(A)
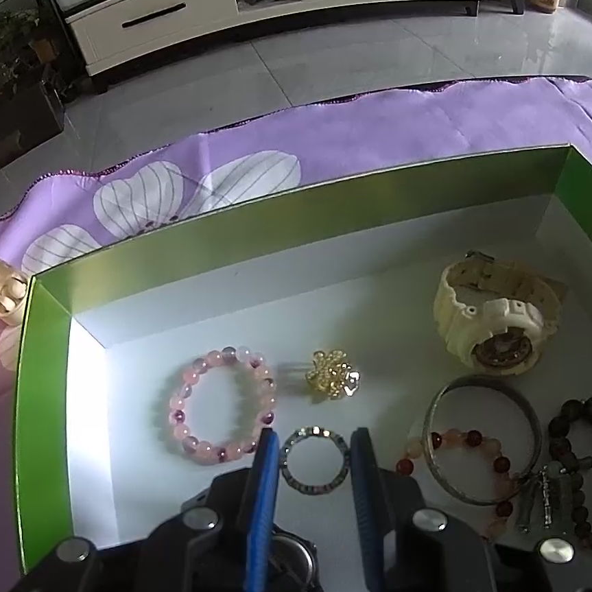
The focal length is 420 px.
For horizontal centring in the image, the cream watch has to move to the left.
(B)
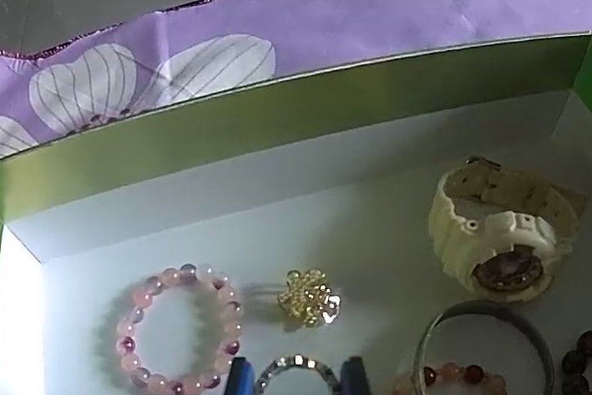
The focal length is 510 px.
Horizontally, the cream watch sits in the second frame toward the right.
